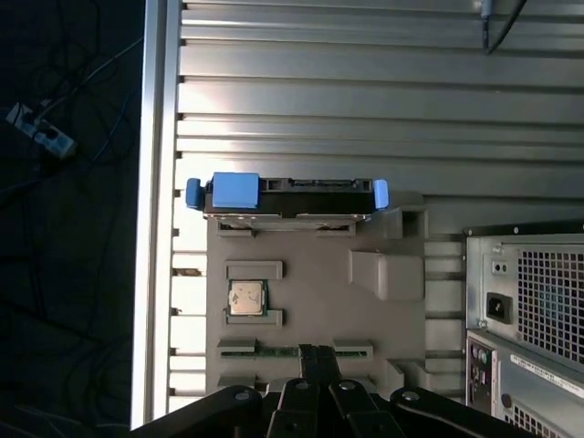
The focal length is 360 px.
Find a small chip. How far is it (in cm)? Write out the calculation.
Position in the image: (246, 294)
Opposite edges: (228, 298), (265, 298)
Size in pixels = 265 - 228 = 37 px
Real size ~ 3.5 cm
Depth = focal length * real size / size in pixels = 360 * 3.5 / 37 = 34.1 cm
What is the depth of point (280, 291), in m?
0.356
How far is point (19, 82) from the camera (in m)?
1.163
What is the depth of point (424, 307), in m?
0.362
